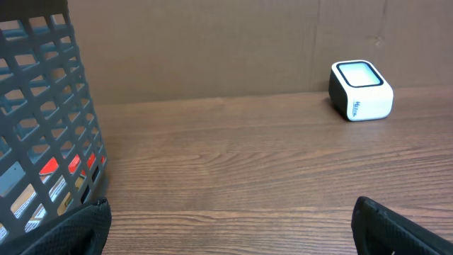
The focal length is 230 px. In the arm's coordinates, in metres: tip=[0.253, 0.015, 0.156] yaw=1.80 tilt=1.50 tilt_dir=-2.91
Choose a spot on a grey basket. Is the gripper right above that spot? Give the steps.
Grey basket: at (52, 147)
Going straight down, the gripper lands: below the image
Error right in the image ≈ -0.161 m
Error up in the image ≈ 0.104 m
Image right, in the arm's axes = (cos(yaw), sin(yaw)) = (cos(1.80), sin(1.80)) = (-0.227, 0.974)
Image up, in the arm's axes = (-sin(yaw), cos(yaw)) = (-0.974, -0.227)
Move = error right · image right + error up · image up = -0.161 · (-0.227, 0.974) + 0.104 · (-0.974, -0.227) = (-0.065, -0.180) m
Target = tip + move = (0.253, 0.015) + (-0.065, -0.180) = (0.188, -0.165) m
Length of the move = √((-0.065)² + (-0.180)²) = 0.191 m
Lined up (within 0.02 m)? 0.191 ≥ 0.02, so no
